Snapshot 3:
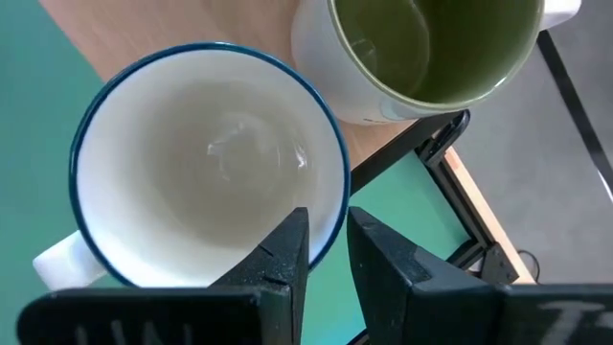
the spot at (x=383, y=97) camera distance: 13.0 cm
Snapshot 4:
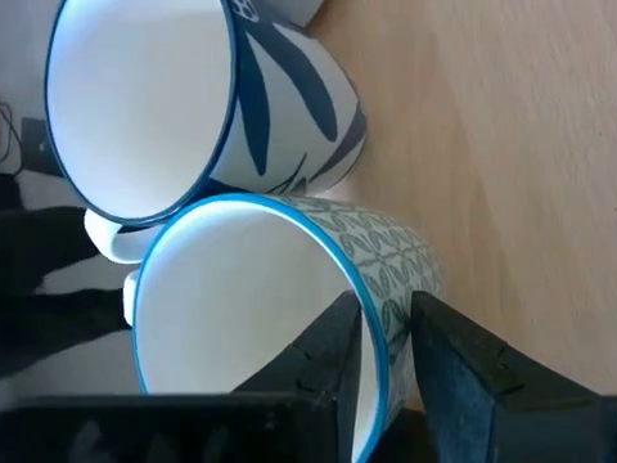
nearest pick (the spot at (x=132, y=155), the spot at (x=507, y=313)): the spot at (x=132, y=155)
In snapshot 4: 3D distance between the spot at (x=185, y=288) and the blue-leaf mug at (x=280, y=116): 6.1 cm
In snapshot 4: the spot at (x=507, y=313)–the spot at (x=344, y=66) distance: 13.5 cm
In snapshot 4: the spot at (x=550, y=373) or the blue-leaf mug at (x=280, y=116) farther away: the blue-leaf mug at (x=280, y=116)
